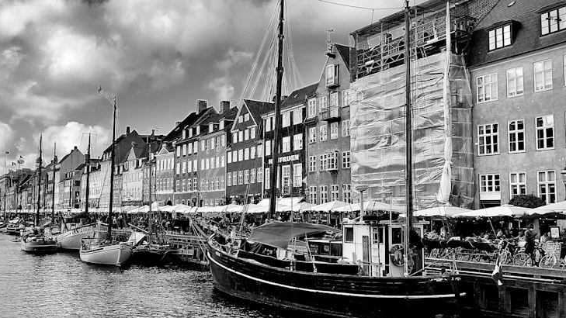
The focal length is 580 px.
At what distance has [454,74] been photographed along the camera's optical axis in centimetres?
3927

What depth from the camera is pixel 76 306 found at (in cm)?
3041

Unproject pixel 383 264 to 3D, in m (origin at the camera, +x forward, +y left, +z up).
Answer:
(25.91, -4.47, -4.71)

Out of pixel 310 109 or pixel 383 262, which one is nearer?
pixel 383 262

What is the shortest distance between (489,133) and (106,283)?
2760 cm

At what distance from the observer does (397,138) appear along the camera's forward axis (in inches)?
1679

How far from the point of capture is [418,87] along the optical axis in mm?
41084

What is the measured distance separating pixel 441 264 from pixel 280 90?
46.2ft

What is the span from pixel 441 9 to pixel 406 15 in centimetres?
1810

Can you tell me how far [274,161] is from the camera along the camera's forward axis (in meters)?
33.1

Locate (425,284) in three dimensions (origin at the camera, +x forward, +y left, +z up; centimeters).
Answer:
(2240, -547, -484)

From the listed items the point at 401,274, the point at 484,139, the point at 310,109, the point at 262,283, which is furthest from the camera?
the point at 310,109

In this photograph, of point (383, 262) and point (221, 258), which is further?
point (221, 258)

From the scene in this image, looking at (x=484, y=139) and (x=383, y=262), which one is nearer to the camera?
(x=383, y=262)

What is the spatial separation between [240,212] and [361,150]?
516 inches

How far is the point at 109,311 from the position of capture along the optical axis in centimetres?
2881

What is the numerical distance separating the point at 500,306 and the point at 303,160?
3552cm

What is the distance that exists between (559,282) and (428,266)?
6.62m

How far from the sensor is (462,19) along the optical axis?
4158 cm

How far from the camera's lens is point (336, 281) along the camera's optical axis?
24811 millimetres

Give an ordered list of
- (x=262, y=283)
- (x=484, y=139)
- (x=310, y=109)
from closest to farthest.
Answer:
(x=262, y=283) < (x=484, y=139) < (x=310, y=109)

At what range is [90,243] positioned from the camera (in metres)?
55.7

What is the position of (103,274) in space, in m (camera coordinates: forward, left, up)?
(44.19, 13.97, -8.98)
